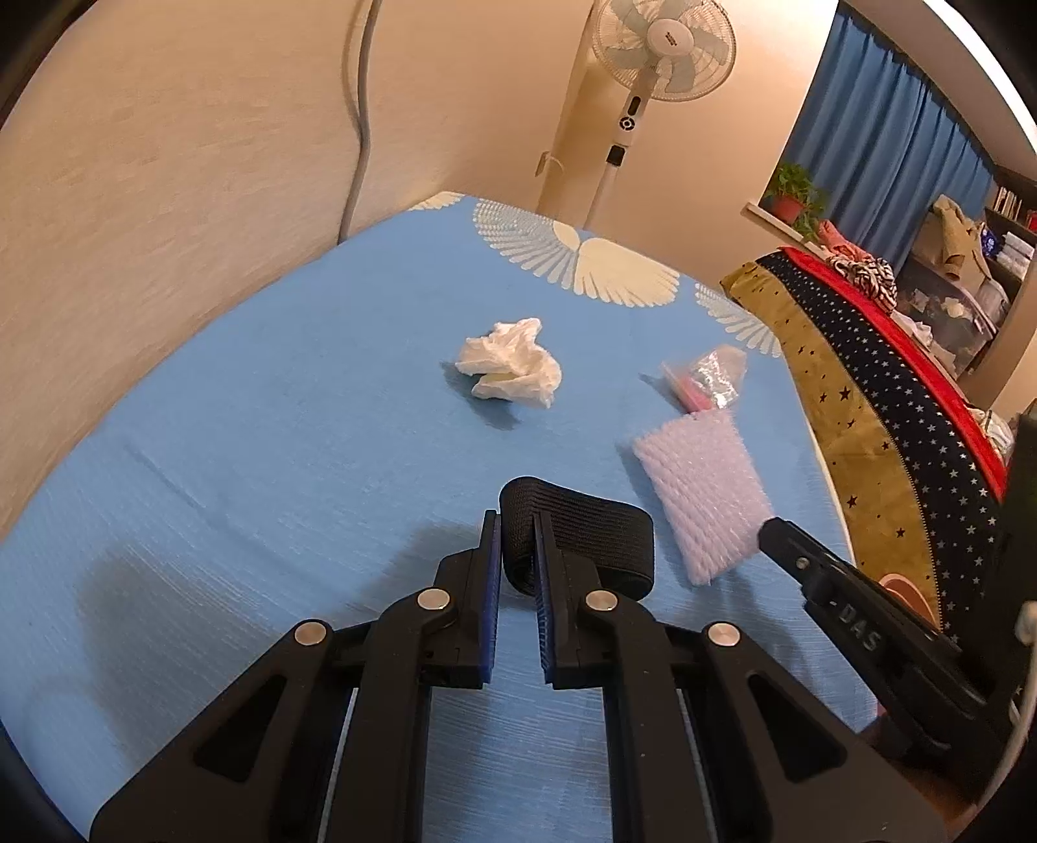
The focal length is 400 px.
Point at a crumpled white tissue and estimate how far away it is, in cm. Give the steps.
Position in the image: (511, 369)
Opposite edges: (473, 387), (549, 353)
Size in the image = sqrt((549 - 473)^2 + (387 - 353)^2) = 83 px
Real size: about 4.5 cm
Depth = focal length * real size / size in the image = 400 * 4.5 / 83 = 21.7 cm
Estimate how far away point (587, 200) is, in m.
1.324
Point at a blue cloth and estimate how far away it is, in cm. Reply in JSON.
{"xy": [258, 422], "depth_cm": 16.4}
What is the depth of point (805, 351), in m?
0.650
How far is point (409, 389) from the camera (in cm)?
21.1
